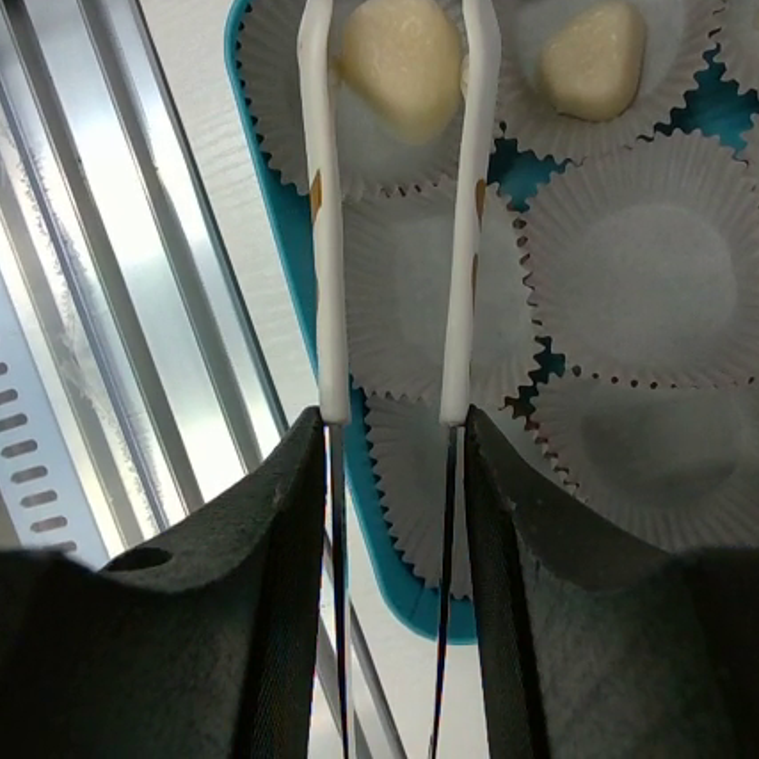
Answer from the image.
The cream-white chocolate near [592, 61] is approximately 1.1 in in width.
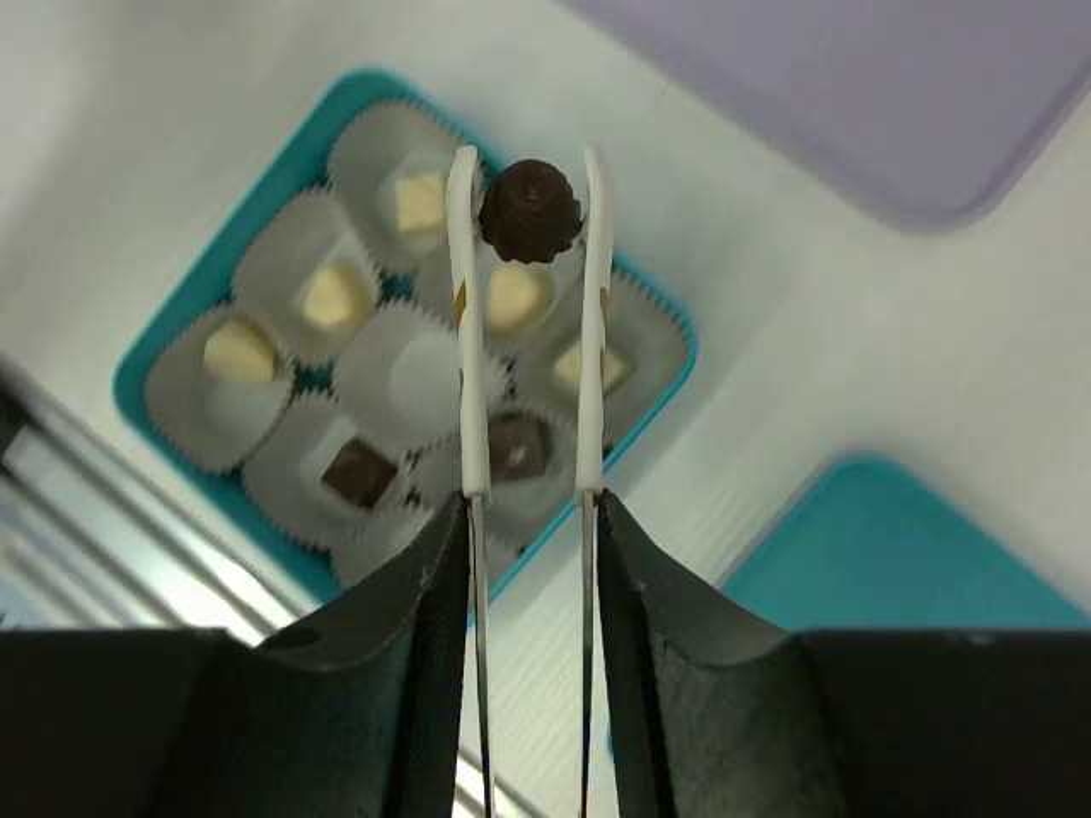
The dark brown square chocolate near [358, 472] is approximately 1.1 in in width.
